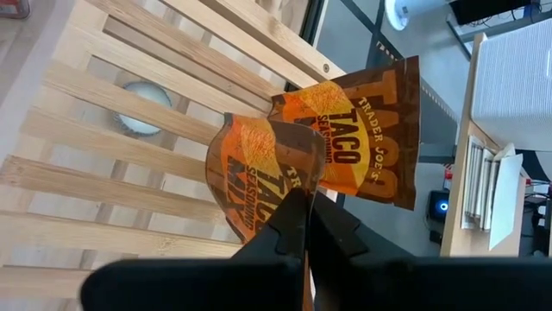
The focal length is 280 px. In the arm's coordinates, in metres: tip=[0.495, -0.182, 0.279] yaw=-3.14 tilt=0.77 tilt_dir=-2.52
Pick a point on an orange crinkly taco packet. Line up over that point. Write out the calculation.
Orange crinkly taco packet: at (259, 173)
Going straight down, the gripper lands at: (253, 196)
Error right in the picture ~ 0.001 m
Error up in the picture ~ 0.011 m
Picture right, in the arm's axes = (cos(yaw), sin(yaw)) = (cos(-3.14), sin(-3.14)) = (-1.000, -0.002)
Picture up, in the arm's axes = (-sin(yaw), cos(yaw)) = (0.002, -1.000)
Move = error right * picture right + error up * picture up = 0.001 * (-1.000, -0.002) + 0.011 * (0.002, -1.000) = (-0.001, -0.011) m
New position = tip + move = (0.495, -0.182) + (-0.001, -0.011) = (0.494, -0.193) m
Length of the move = sqrt((-0.001)**2 + (-0.011)**2) = 0.011 m
Already lined up (within 0.02 m)? 0.011 < 0.02, so yes
